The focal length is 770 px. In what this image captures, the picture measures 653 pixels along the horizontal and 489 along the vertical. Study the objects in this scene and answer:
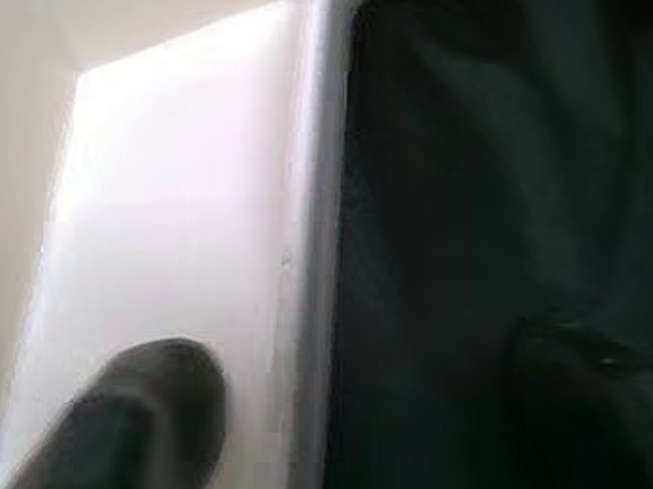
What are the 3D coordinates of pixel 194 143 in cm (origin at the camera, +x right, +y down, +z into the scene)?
(-2.5, -1.9, 14.6)

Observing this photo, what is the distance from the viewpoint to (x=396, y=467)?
99 millimetres

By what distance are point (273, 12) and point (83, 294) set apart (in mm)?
67

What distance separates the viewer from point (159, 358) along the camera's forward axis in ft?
0.282

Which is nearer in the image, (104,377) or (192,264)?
(104,377)

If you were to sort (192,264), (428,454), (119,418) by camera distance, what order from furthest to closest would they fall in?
(192,264), (428,454), (119,418)

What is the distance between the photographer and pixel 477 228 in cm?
12.1

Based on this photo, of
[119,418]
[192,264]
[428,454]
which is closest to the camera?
[119,418]

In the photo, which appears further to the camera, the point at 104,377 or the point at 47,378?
the point at 47,378

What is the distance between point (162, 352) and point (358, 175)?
0.054 meters

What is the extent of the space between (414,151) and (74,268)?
0.063 meters

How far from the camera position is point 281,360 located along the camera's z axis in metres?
0.095

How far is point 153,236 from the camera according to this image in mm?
136

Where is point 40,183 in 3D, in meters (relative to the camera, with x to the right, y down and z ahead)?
(-0.054, -0.011, 0.142)

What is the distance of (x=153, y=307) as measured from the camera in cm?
12.5

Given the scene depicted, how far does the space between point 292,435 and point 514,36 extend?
0.295 ft

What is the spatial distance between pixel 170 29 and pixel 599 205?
0.090 m

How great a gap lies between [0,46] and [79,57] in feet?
0.069

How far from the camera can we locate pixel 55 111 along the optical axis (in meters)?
0.149

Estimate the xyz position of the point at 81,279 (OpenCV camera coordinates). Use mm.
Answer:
(-43, 6, 132)

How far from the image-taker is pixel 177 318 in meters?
0.122

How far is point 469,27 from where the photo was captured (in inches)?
5.77

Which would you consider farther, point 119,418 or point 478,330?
point 478,330
